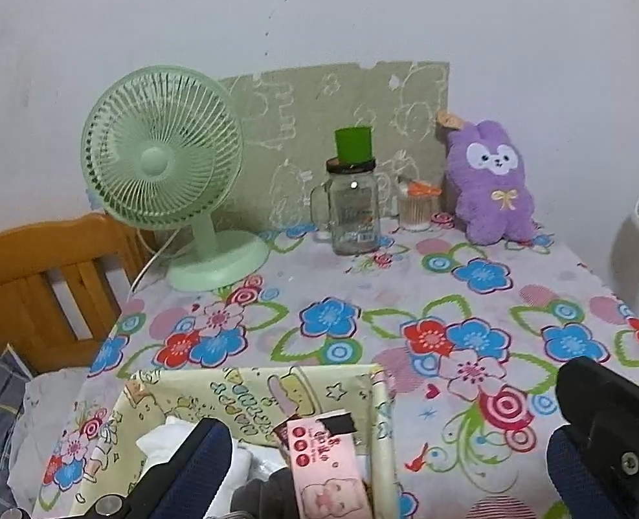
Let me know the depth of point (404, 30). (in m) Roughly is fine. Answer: 0.58
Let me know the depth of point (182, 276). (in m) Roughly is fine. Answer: 0.59
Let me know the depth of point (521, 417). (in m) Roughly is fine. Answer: 0.30
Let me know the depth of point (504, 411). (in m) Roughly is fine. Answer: 0.31
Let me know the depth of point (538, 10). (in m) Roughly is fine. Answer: 0.54
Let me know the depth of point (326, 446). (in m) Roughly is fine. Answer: 0.22
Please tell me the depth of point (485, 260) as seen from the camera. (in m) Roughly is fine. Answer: 0.55
